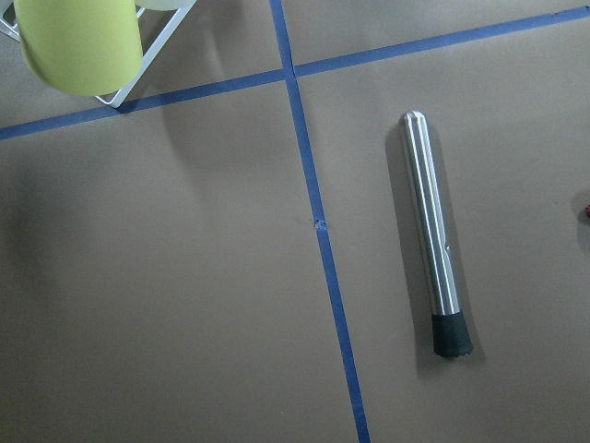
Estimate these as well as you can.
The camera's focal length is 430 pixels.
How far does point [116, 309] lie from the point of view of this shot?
Its depth is about 379 mm.

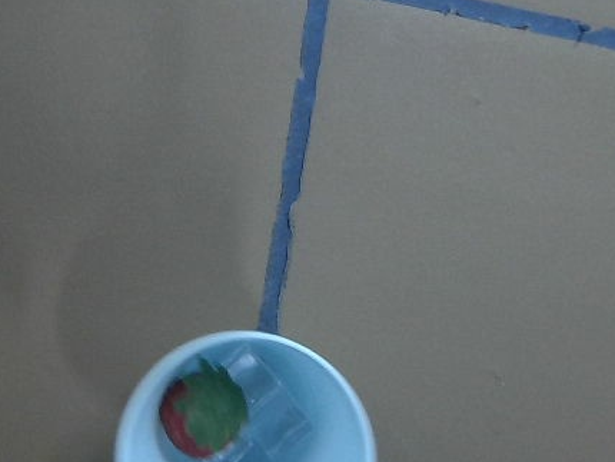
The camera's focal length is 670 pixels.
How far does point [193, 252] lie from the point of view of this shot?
Its depth is about 284 mm.

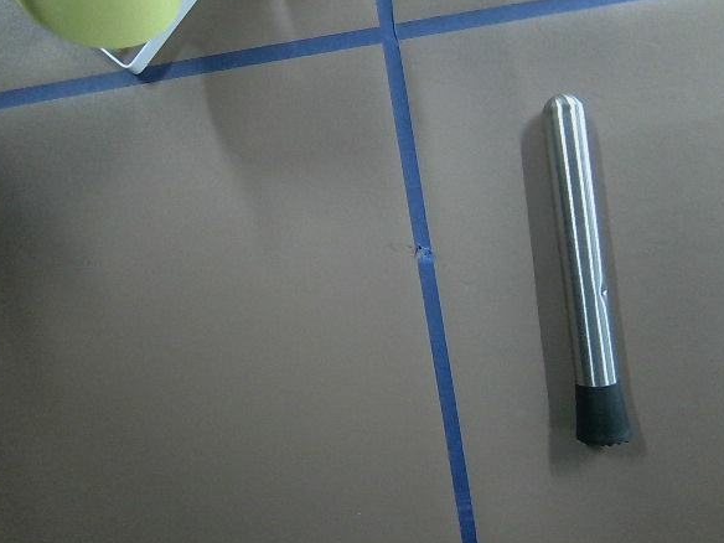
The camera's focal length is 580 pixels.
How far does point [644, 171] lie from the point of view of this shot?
Its depth is about 355 mm.

